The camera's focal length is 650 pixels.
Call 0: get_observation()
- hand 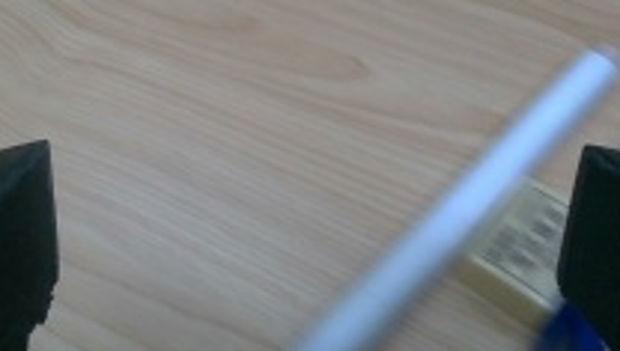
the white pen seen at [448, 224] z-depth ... 17.4 centimetres
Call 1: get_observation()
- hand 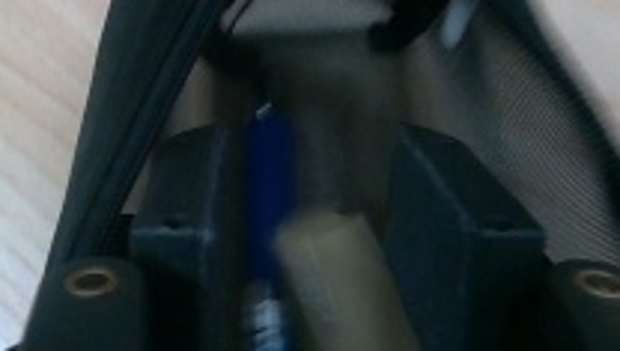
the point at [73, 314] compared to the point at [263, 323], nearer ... The point at [73, 314]
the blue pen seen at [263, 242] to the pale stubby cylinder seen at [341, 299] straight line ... 2.2 centimetres
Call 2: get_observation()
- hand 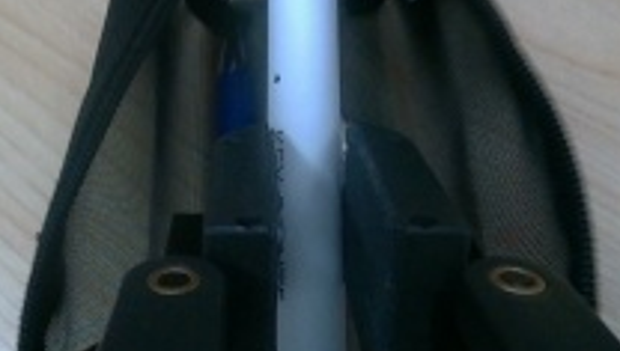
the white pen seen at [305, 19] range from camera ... 10.9 centimetres
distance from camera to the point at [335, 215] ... 9.8 centimetres
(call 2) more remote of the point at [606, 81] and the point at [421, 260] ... The point at [606, 81]
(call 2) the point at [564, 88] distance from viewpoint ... 18.7 centimetres
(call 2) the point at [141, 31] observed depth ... 10.3 centimetres
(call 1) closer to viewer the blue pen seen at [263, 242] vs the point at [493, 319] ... The point at [493, 319]
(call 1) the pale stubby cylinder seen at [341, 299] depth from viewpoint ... 12.9 centimetres
